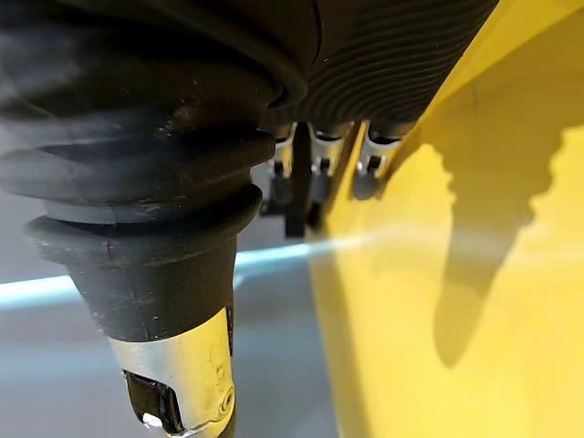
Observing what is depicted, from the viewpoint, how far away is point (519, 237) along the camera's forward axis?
63 mm

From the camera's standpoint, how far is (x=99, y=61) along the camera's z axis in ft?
0.125

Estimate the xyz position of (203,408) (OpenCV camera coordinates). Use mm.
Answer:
(-23, 50, 78)

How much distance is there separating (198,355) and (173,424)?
0.024m

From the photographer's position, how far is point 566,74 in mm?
70

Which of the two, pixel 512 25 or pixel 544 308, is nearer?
pixel 544 308

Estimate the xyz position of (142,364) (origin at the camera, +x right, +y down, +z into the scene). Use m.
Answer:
(-0.035, 0.033, 0.068)

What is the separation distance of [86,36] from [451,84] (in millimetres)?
125

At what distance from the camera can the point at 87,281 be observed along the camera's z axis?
5.8 centimetres

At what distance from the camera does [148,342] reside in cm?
6.5

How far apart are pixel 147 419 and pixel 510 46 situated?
6.11 inches

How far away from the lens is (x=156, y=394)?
7.2 cm

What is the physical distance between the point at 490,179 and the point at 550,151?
3.8 centimetres

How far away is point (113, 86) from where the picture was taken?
3.9 centimetres

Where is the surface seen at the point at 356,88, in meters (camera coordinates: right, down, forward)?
(0.019, -0.038, 0.073)

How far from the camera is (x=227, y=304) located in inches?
2.95

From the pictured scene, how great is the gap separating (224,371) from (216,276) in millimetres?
33

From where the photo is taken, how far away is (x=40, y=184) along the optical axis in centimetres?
4.7

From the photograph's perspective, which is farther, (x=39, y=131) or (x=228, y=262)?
(x=228, y=262)

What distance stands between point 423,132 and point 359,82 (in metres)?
0.074

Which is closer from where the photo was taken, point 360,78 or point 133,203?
point 133,203
